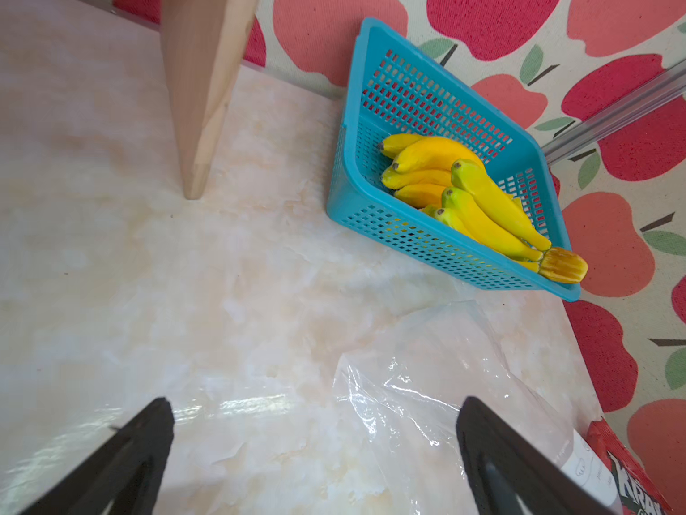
Nudging the banana at 471,178 sideways with fingers on its right side in the camera's view: toward the gripper or away from the gripper?
[1] toward the gripper
[2] away from the gripper
[1] toward the gripper
On a mirror-reversed display of this view, which side of the banana at 471,178 would the white label at 584,467 show up on, right or left?
[1] left
[2] right
[1] left
If I poke the white label at 584,467 on its right side, will it slide toward the centre of the photo?
[1] yes
[2] no
[1] yes
